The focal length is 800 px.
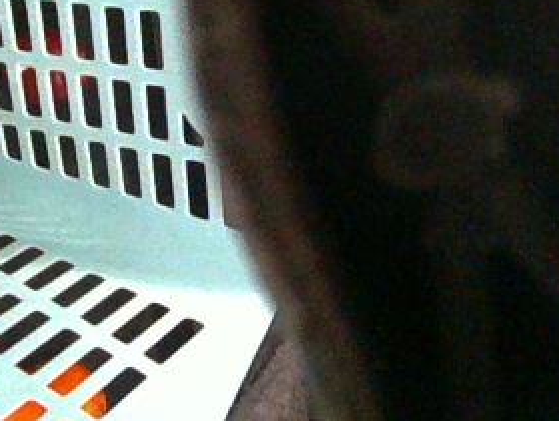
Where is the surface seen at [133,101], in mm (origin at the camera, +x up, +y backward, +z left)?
(40, -291, 54)

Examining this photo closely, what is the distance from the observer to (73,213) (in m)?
0.31

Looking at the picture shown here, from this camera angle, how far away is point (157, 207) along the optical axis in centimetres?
30.5

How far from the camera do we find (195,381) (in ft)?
0.84

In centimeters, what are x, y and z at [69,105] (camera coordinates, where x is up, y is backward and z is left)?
(4.0, -30.3, 8.1)

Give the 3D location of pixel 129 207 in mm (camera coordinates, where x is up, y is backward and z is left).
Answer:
(1, -309, 58)

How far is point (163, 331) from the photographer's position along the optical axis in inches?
10.85

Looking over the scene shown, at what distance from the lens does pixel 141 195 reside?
31.2cm

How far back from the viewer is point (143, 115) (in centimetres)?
29.3

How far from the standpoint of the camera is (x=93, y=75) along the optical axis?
293 mm

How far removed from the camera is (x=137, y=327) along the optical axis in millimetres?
278

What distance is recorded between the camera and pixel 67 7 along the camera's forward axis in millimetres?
283
